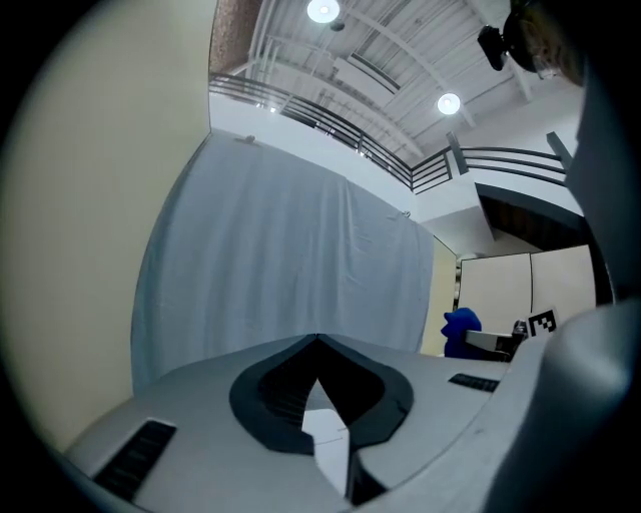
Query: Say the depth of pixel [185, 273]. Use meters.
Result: 0.54
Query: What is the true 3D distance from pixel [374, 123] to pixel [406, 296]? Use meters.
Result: 3.12
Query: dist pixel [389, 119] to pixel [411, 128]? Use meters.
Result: 0.46
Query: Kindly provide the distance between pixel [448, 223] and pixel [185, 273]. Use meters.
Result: 3.65
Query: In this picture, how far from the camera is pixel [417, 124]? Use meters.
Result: 2.01
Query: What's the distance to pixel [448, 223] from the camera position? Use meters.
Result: 2.40
